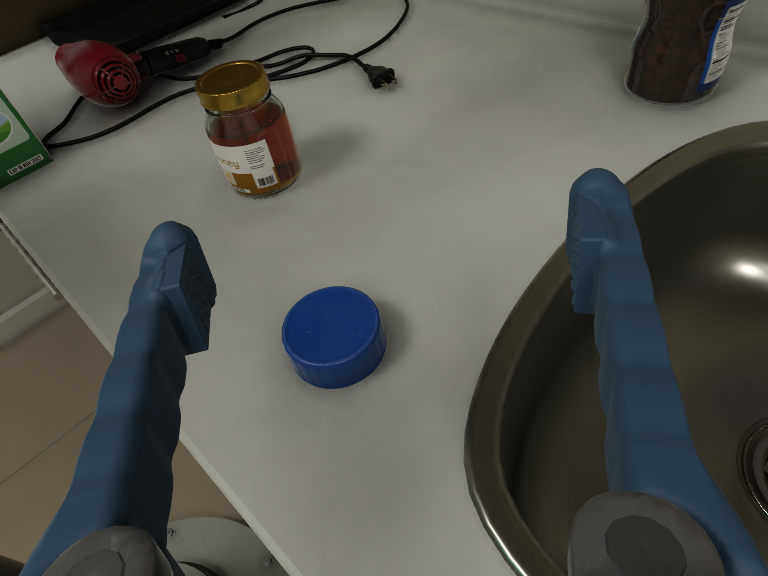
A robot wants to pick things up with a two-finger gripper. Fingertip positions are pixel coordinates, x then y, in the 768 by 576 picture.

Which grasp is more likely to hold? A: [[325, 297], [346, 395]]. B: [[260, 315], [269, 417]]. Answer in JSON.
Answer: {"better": "A", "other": "misses"}

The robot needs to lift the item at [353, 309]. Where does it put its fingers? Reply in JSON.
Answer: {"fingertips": [[275, 364], [397, 319]]}

